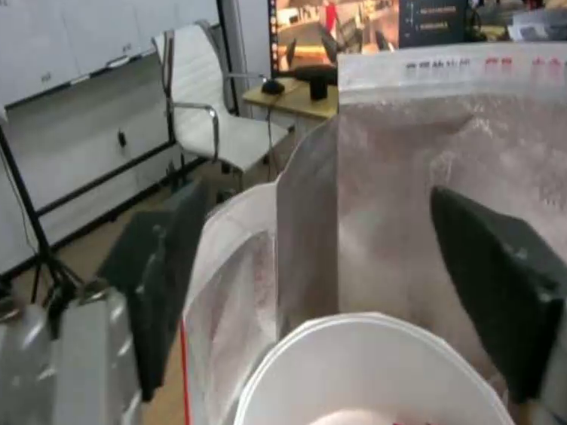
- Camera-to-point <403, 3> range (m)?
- 1.14 m
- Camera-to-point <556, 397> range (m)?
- 0.08 m
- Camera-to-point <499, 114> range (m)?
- 0.32 m
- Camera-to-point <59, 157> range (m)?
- 2.45 m
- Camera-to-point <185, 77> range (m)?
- 2.24 m
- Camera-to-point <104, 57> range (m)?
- 2.34 m
